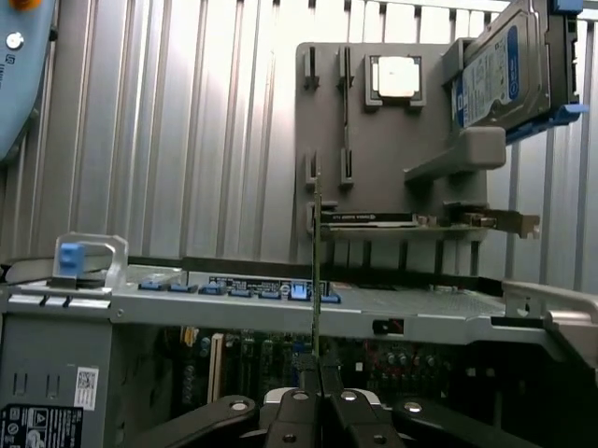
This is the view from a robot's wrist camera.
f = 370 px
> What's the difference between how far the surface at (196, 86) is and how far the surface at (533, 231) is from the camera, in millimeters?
Roughly 119 mm farther from the camera.
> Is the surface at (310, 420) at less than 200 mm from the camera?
Yes.
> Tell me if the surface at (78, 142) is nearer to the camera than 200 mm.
No.
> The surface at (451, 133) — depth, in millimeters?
The surface at (451, 133) sits about 395 mm away.
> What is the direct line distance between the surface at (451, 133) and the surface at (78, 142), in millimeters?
I'd say 401 mm.
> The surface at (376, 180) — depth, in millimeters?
394 mm, roughly.
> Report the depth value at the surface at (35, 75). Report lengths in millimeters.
About 360 mm.
